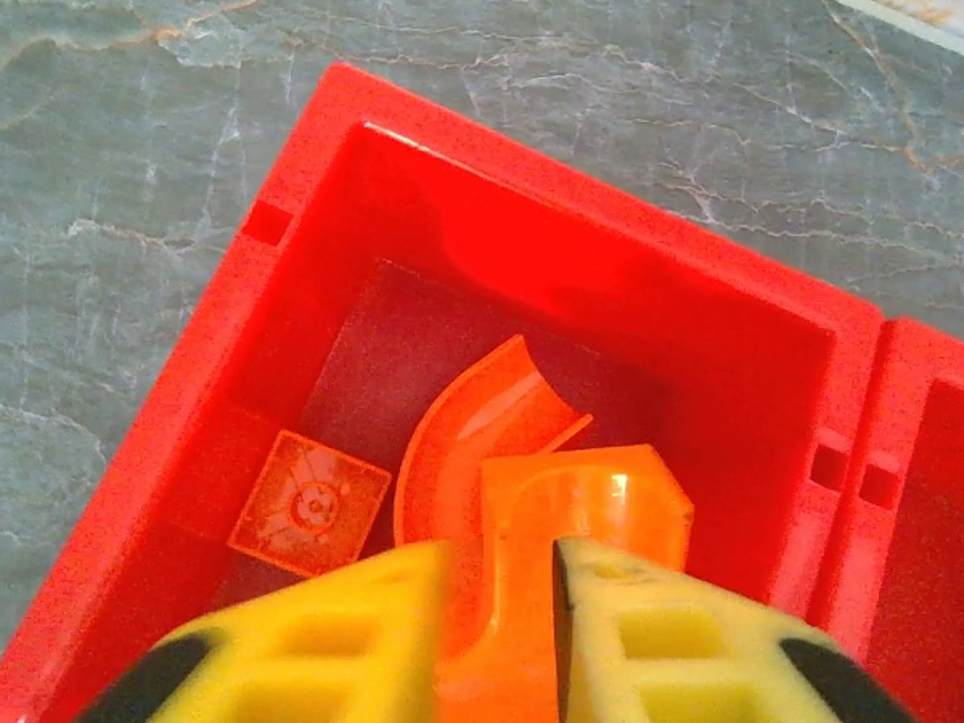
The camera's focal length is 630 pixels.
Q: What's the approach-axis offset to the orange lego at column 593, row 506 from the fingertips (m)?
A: 0.029 m
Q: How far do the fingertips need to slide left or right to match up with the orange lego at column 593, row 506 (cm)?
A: 1.9 cm right
